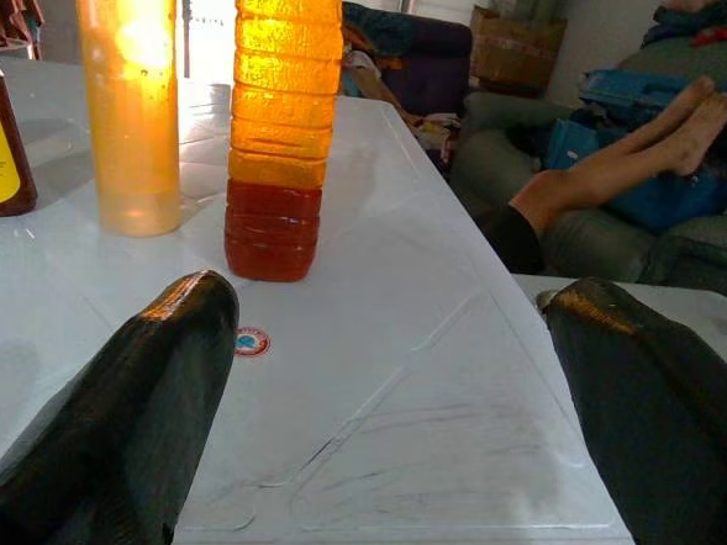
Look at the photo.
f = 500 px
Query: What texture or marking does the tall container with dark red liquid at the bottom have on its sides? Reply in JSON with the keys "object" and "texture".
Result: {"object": "tall container", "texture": "horizontal ridges"}
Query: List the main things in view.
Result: Bottles, a table, a sticker, a person's legs, a sofa, a cardboard box, gripper fingers
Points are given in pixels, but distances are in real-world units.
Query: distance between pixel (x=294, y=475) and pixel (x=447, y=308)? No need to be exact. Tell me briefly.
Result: roughly 0.15 metres
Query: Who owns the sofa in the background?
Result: Can't tell from the photo
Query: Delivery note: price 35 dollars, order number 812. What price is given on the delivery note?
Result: The price given is 35 dollars.
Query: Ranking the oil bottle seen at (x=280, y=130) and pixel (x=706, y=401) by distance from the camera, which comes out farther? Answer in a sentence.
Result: It would be the oil bottle seen at (x=280, y=130).
